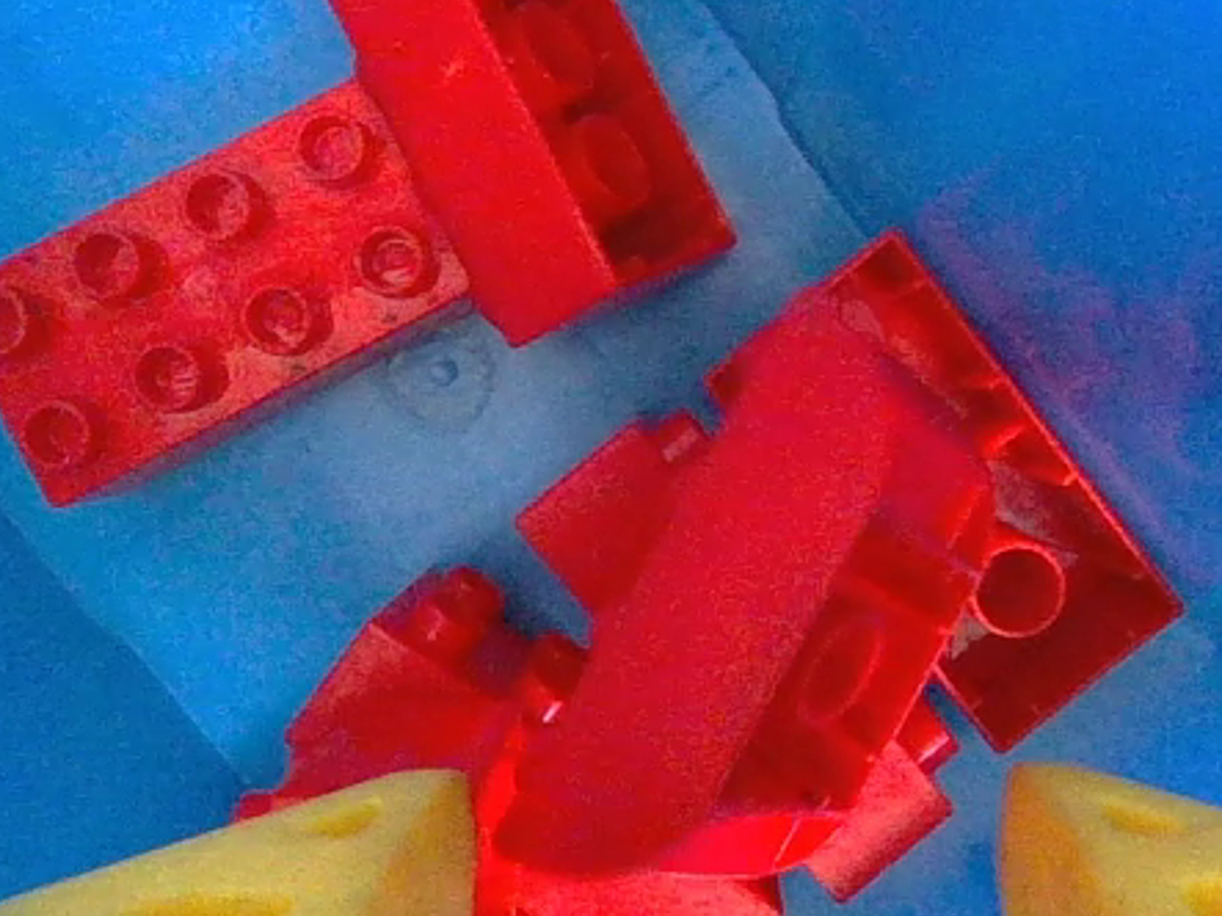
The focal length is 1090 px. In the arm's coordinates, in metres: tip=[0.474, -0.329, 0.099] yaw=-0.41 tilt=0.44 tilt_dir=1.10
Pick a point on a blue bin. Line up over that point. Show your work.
Blue bin: at (1195, 48)
Spot straight below the gripper: (731, 820)
Gap right in the picture ≈ 0.026 m
Gap up in the picture ≈ 0.057 m
Picture right, in the arm's axes = (cos(yaw), sin(yaw)) = (cos(-0.41), sin(-0.41)) = (0.917, -0.399)
Picture up, in the arm's axes = (-sin(yaw), cos(yaw)) = (0.399, 0.917)
Move = gap right * picture right + gap up * picture up = 0.026 * (0.917, -0.399) + 0.057 * (0.399, 0.917) = (0.047, 0.042) m
Target = tip + move = (0.474, -0.329) + (0.047, 0.042) = (0.521, -0.287) m
Distance to move = sqrt(0.047^2 + 0.042^2) = 0.063 m
Lined up before moving (within 0.02 m)? 0.063 >= 0.02, so no
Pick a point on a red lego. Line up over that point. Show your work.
Red lego: at (503, 67)
Spot straight below the gripper: (731, 820)
Gap right in the picture ≈ -0.024 m
Gap up in the picture ≈ 0.075 m
Picture right, in the arm's axes = (cos(yaw), sin(yaw)) = (cos(-0.41), sin(-0.41)) = (0.917, -0.399)
Picture up, in the arm's axes = (-sin(yaw), cos(yaw)) = (0.399, 0.917)
Move = gap right * picture right + gap up * picture up = -0.024 * (0.917, -0.399) + 0.075 * (0.399, 0.917) = (0.008, 0.078) m
Target = tip + move = (0.474, -0.329) + (0.008, 0.078) = (0.482, -0.251) m
Distance to move = sqrt(0.008^2 + 0.078^2) = 0.078 m
Lined up before moving (within 0.02 m)? 0.078 >= 0.02, so no
